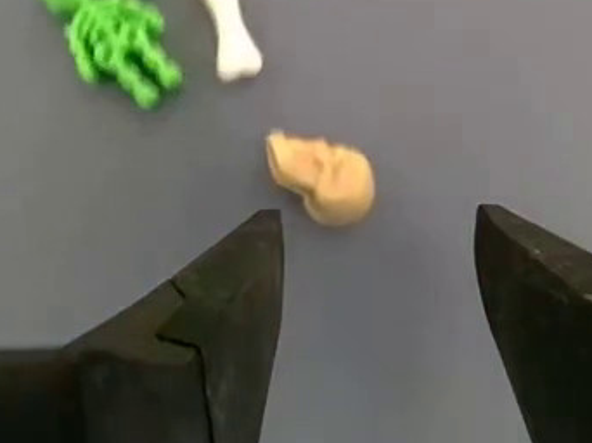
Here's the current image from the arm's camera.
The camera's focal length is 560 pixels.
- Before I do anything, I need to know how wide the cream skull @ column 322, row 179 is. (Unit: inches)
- about 0.9 inches
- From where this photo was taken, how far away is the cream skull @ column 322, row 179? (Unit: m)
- about 0.114 meters
